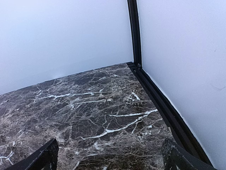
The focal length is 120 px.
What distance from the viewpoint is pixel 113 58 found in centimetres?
53.9

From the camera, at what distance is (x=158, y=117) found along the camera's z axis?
9.88 inches

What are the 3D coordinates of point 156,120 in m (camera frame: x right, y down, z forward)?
(0.103, 0.077, 0.247)

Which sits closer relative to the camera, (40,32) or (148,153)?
(148,153)

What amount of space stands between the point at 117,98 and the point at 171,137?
17.8cm

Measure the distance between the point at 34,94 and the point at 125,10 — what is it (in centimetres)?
50.5

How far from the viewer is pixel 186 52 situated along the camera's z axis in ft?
0.727

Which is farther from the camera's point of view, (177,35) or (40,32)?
(40,32)

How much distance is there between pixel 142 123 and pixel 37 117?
294 mm

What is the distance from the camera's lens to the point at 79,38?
466 mm

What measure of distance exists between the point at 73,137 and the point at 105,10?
456mm

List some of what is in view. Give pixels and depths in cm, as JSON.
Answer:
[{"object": "black rail", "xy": [166, 110], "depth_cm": 28.1}]

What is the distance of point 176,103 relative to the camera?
0.999 feet

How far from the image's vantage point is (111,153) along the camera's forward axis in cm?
20.1

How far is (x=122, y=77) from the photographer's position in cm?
41.7

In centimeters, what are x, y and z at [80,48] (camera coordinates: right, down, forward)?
(-12.7, -15.4, 49.1)

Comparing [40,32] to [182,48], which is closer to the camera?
[182,48]

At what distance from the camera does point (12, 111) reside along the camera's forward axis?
0.353 meters
